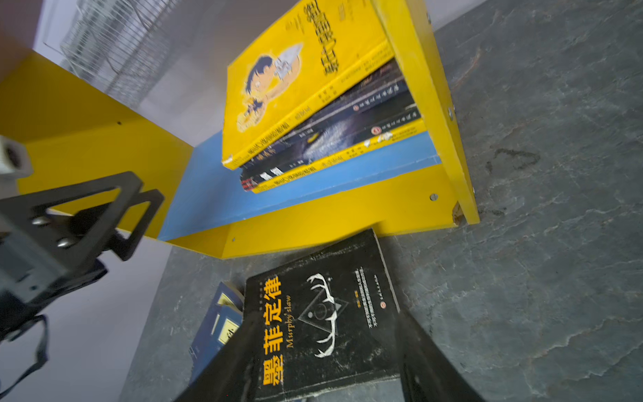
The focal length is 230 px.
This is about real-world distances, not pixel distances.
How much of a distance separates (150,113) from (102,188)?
0.617 meters

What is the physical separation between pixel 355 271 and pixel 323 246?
10.2 cm

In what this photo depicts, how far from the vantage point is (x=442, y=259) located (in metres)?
0.270

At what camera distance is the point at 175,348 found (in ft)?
1.739

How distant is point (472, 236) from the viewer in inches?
10.24

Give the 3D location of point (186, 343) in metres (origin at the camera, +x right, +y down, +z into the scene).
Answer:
(-0.283, 0.281, 0.511)

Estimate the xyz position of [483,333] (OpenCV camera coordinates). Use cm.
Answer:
(15.6, 11.9, 22.4)

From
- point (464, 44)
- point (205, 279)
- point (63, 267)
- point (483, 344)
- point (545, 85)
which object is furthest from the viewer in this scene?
point (205, 279)

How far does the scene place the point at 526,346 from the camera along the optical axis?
20.3 centimetres

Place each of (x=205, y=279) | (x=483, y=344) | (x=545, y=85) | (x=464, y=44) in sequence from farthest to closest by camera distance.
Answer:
(x=205, y=279) > (x=464, y=44) > (x=545, y=85) > (x=483, y=344)

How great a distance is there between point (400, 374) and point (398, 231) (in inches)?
9.06

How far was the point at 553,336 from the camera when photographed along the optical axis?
196 mm

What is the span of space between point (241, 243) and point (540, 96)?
0.533m

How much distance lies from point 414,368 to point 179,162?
546 millimetres

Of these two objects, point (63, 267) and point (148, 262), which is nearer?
point (63, 267)

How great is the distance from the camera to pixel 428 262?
0.915ft

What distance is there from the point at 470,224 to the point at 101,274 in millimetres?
388

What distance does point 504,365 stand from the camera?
20.8cm

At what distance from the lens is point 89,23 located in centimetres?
45.9

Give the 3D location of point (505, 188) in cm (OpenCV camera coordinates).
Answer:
(20.8, -1.3, 25.6)

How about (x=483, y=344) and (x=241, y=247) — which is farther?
(x=241, y=247)

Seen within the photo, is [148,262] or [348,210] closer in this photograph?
[348,210]

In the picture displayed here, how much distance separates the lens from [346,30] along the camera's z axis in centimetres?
18.8
